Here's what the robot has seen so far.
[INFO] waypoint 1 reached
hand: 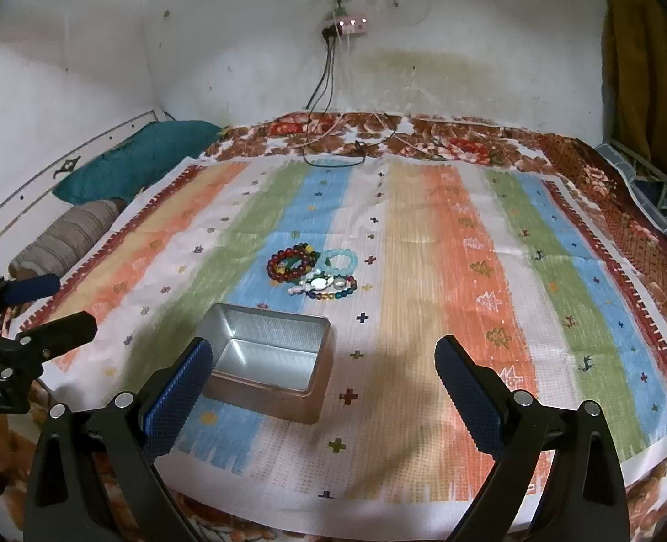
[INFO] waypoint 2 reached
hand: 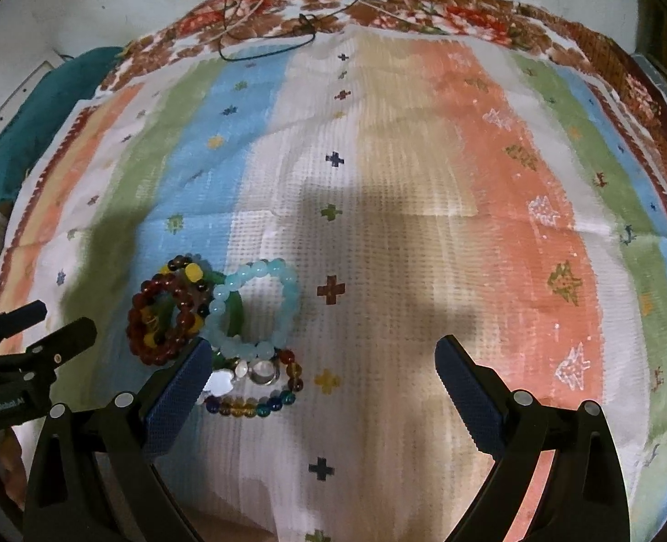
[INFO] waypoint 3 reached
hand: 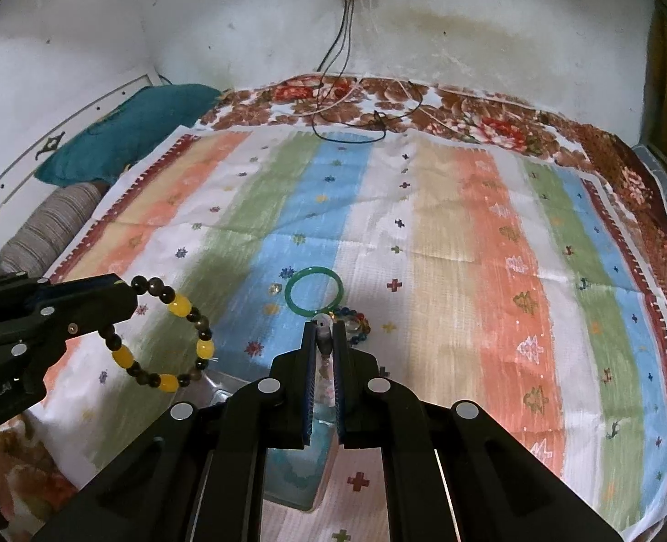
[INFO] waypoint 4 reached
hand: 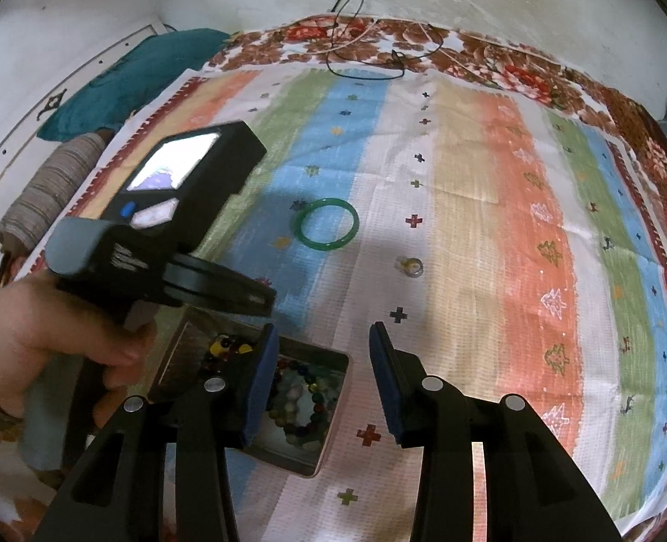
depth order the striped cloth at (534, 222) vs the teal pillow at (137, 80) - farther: the teal pillow
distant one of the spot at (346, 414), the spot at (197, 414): the spot at (346, 414)
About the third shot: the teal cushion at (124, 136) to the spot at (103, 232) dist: 36.1 cm
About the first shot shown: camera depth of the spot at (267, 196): 64.9 cm
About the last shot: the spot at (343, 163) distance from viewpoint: 37.1 cm
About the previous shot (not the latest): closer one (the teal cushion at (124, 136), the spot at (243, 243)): the spot at (243, 243)
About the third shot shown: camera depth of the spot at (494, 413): 23.1 cm
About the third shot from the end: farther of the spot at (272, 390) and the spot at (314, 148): the spot at (314, 148)
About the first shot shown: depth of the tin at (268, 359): 32.1 cm
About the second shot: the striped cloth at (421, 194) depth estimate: 20.8 cm
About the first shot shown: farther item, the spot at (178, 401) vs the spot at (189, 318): the spot at (189, 318)
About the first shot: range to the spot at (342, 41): 78.7 cm
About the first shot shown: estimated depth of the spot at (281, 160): 83.0 cm
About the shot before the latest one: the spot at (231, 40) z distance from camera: 74.2 cm
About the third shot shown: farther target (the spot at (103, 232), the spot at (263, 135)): the spot at (263, 135)
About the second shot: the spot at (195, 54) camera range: 41.3 cm
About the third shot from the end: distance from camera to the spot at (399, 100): 26.6 cm
